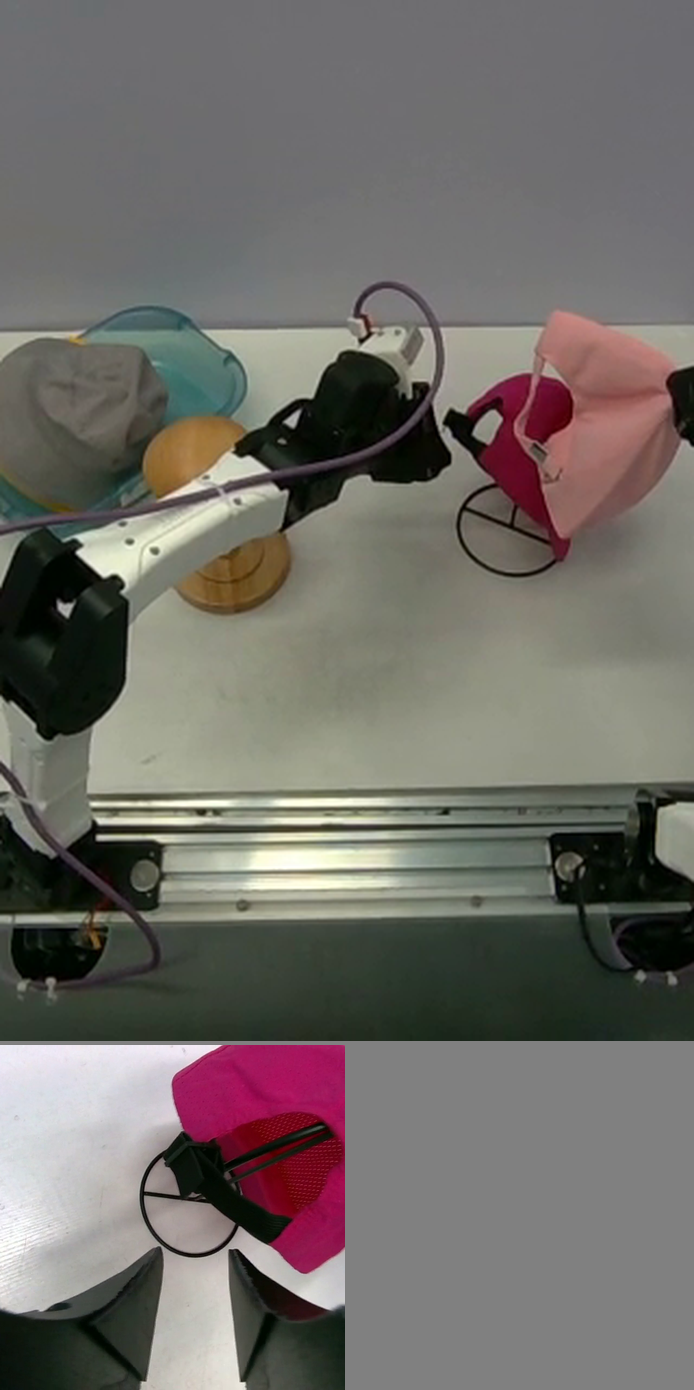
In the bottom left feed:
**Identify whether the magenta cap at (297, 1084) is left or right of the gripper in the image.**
right

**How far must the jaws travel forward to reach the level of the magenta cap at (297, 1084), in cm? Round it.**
6 cm

